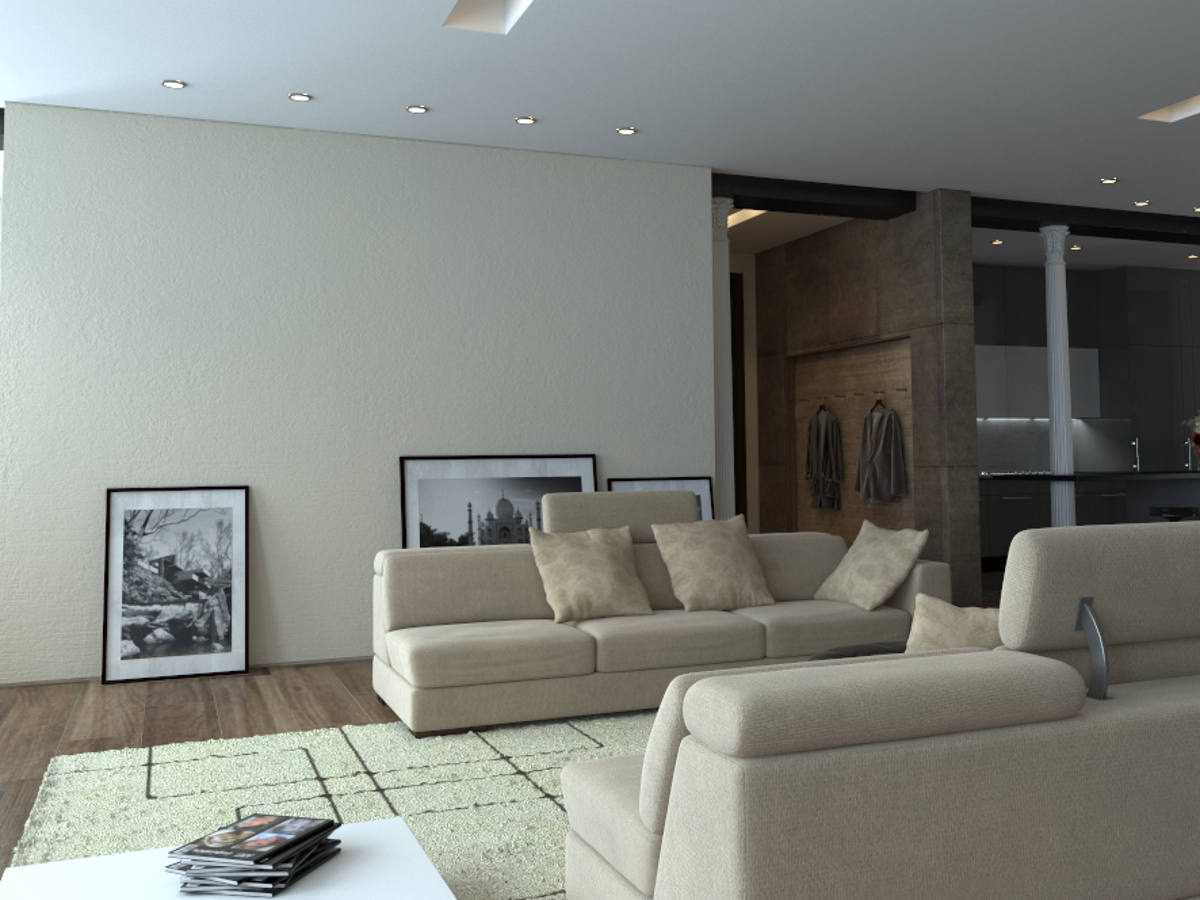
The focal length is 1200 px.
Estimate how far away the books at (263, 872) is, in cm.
271.9
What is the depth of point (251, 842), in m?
2.72
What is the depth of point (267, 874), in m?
2.71
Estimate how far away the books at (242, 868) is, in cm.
272.4
